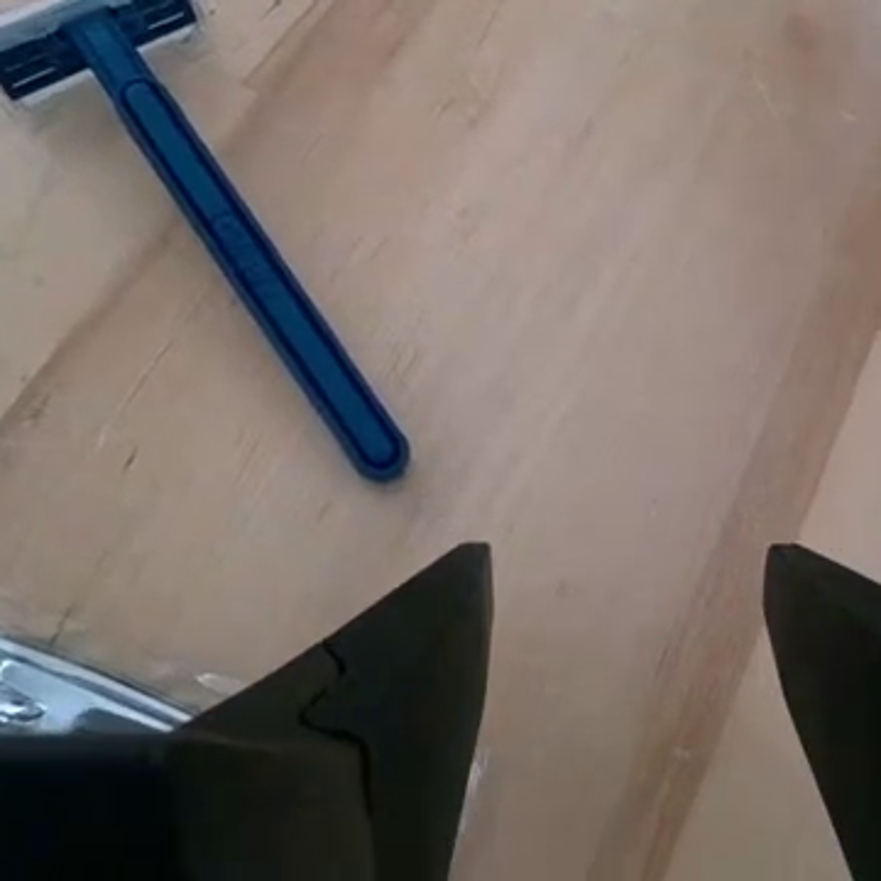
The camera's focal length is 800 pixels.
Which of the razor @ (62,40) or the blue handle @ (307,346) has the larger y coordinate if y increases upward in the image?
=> the razor
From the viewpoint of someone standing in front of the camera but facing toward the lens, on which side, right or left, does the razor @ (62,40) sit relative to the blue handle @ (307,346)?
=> right
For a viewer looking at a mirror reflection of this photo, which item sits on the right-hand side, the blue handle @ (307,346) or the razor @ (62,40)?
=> the razor
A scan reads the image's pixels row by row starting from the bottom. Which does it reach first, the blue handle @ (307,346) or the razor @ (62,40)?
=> the blue handle
